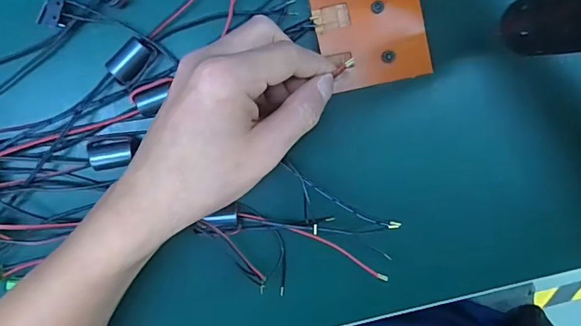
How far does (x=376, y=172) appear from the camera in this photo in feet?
1.158

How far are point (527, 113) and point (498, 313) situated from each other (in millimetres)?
213

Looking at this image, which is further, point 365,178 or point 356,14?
point 365,178

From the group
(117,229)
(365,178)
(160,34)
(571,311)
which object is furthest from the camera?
(571,311)

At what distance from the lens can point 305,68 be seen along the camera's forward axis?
0.907 ft

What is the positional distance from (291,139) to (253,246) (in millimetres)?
116

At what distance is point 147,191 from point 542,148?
294mm

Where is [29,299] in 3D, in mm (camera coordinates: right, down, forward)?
(-145, 75, 268)

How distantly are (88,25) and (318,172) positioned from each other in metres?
0.191

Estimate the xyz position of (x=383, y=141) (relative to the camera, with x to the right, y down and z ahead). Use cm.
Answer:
(7.1, -1.7, 35.0)

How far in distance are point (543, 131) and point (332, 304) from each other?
211 mm

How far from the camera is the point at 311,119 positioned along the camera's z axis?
274mm

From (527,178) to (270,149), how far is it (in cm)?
22.1

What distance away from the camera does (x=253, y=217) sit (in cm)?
32.9

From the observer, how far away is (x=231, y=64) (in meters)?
0.240

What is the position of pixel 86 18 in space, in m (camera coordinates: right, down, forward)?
(-0.137, -0.098, 0.311)

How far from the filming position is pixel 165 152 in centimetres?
25.2

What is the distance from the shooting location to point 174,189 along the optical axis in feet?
0.825

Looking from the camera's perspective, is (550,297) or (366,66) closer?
(366,66)

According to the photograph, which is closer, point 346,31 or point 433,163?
point 346,31

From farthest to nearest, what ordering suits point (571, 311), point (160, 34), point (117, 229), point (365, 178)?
point (571, 311)
point (365, 178)
point (160, 34)
point (117, 229)

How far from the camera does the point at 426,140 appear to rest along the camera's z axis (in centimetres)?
35.7

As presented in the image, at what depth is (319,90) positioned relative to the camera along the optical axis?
0.920ft
